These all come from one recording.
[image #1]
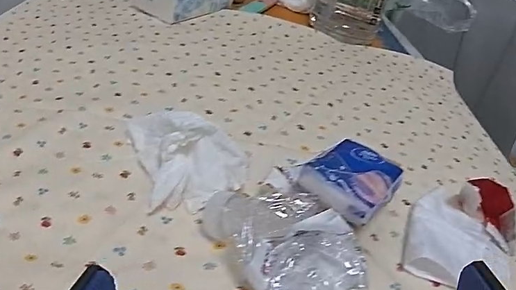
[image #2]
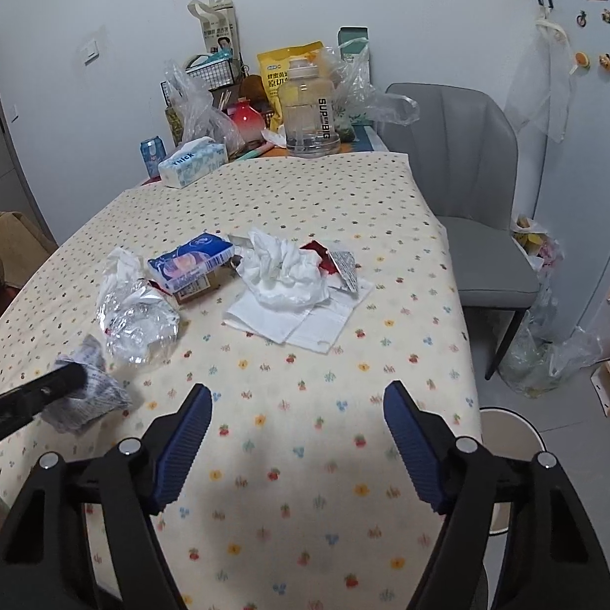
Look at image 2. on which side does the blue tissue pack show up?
Left
